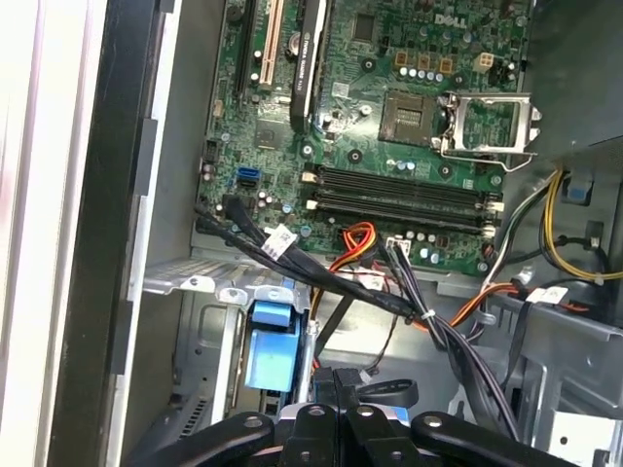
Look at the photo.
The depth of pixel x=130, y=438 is 22 centimetres.
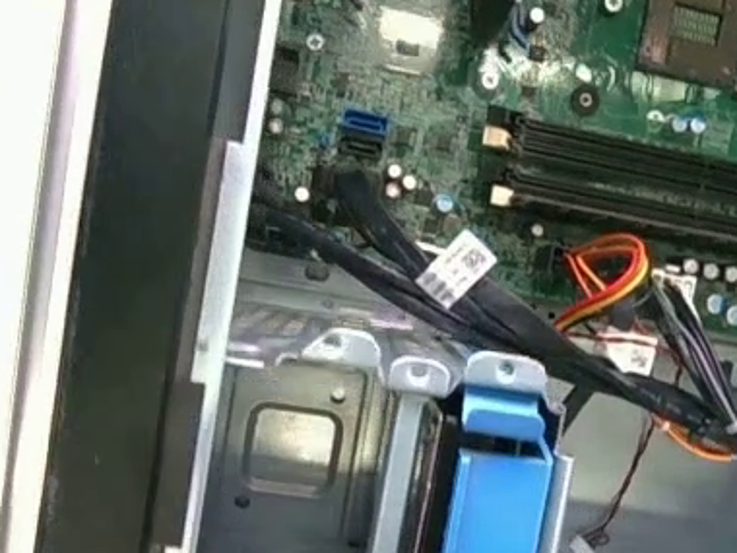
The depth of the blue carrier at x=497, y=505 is 16 centimetres.
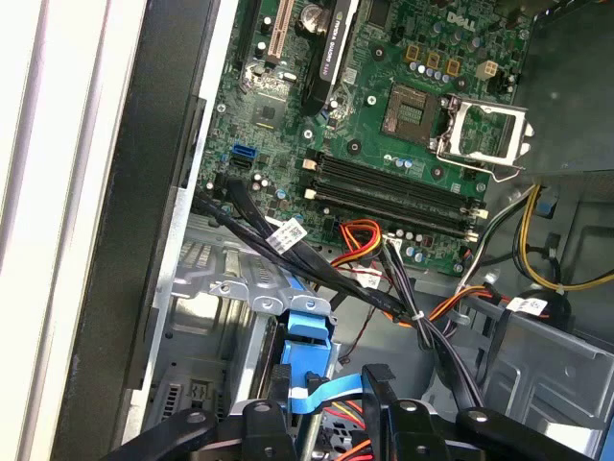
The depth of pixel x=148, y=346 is 14 centimetres.
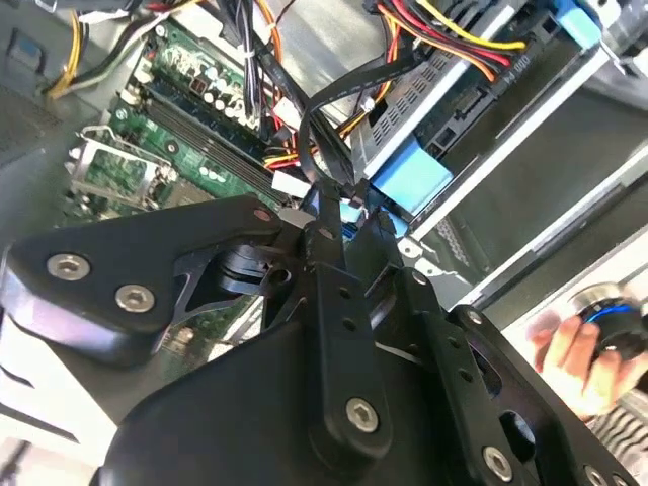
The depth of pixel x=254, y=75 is 24 centimetres.
